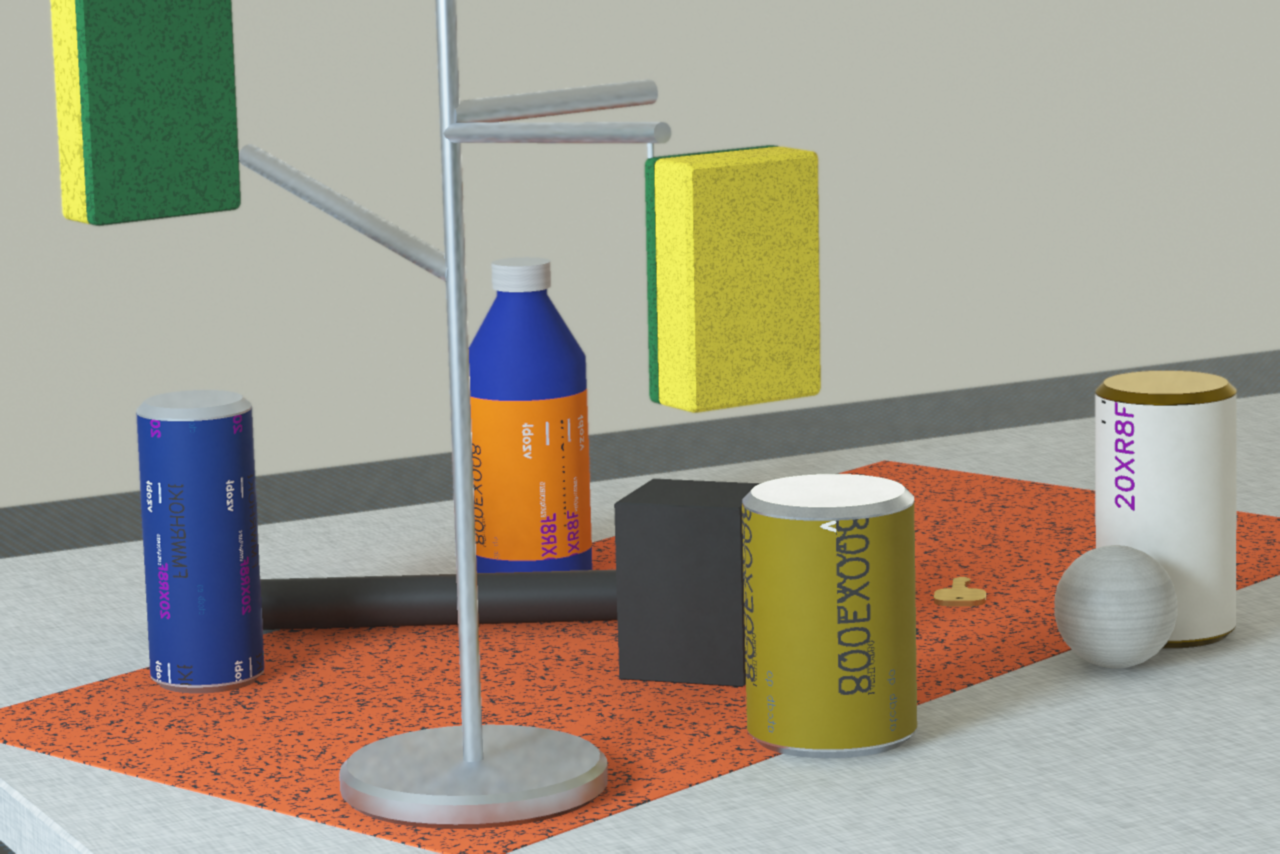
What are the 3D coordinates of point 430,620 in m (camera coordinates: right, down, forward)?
(-0.102, 0.094, 1.894)

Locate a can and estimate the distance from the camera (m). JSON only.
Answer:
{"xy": [830, 615], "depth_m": 1.643}

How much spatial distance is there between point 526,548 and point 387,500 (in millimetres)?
4449

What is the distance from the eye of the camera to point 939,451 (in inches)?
90.05

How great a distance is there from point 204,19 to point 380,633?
493mm

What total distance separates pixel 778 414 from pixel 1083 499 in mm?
4887

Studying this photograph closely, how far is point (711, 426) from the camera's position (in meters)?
6.940

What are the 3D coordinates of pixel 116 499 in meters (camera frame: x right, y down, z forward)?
(-0.872, 0.121, 6.468)

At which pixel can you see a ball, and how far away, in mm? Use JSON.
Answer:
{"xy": [1115, 606], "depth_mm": 1765}

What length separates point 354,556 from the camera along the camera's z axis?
6.760 feet

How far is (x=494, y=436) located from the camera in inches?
77.26

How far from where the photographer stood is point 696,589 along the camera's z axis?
69.83 inches

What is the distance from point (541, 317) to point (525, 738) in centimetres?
36.4

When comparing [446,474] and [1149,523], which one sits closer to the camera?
[1149,523]

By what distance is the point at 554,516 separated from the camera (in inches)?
77.54

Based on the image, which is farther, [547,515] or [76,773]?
[547,515]

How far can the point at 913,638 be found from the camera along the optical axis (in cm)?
167.1

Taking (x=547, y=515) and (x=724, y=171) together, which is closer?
(x=724, y=171)

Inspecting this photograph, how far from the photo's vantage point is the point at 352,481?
21.518 ft
